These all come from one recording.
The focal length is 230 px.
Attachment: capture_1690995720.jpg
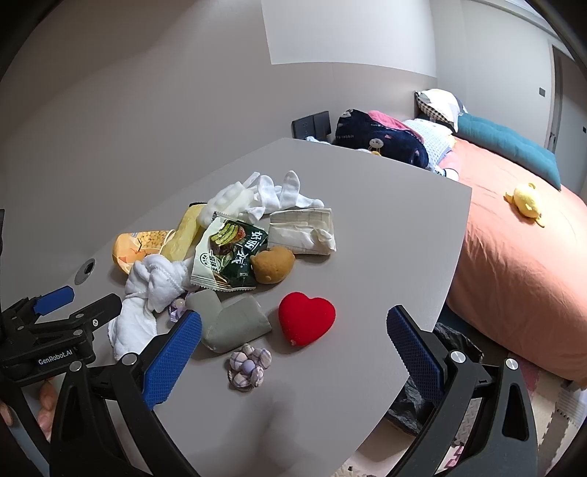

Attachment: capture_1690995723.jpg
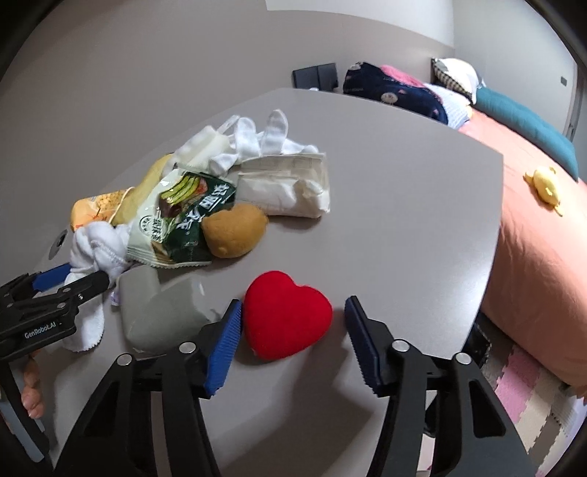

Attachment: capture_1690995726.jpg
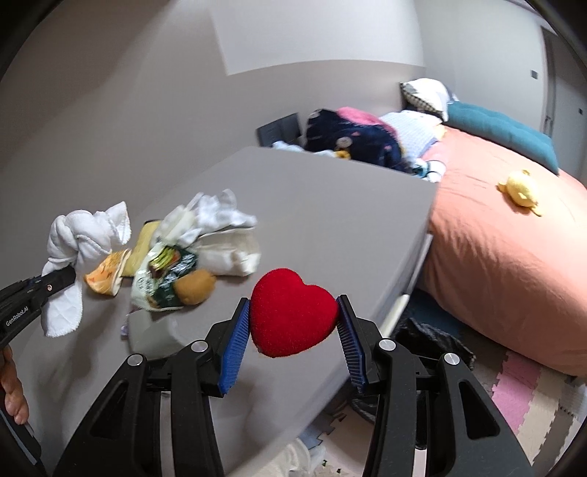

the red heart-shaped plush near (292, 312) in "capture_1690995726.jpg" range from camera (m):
0.106
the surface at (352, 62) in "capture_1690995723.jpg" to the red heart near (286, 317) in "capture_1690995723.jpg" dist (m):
0.797
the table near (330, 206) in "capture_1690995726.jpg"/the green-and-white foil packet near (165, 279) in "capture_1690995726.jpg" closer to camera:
green-and-white foil packet
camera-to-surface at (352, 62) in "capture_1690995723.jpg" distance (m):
0.540
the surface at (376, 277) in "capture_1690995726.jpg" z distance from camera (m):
0.218
